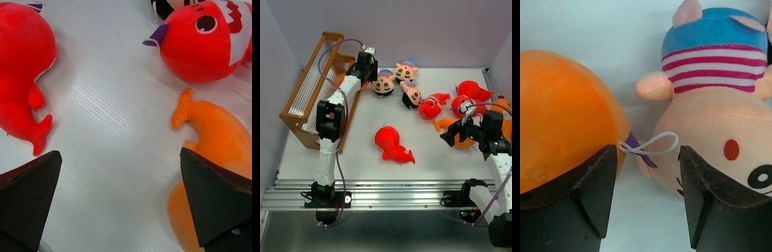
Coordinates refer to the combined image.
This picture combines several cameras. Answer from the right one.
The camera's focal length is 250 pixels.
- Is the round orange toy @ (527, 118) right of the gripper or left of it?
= left
